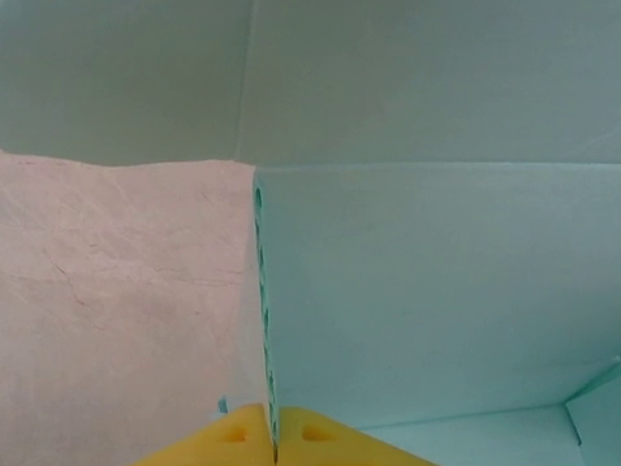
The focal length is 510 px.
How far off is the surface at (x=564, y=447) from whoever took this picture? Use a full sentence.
From the viewpoint of this photo, the surface at (x=564, y=447) is 8.0 inches away.

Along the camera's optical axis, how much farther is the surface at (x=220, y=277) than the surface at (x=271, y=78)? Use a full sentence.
The offset in depth of the surface at (x=220, y=277) relative to the surface at (x=271, y=78) is 6.3 inches.

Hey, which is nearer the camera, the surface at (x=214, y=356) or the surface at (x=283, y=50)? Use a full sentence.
The nearer to the camera, of the surface at (x=214, y=356) and the surface at (x=283, y=50), is the surface at (x=283, y=50).

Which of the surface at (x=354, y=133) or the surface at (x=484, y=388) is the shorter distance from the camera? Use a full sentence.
Between the surface at (x=354, y=133) and the surface at (x=484, y=388), the one that comes first in depth is the surface at (x=354, y=133).

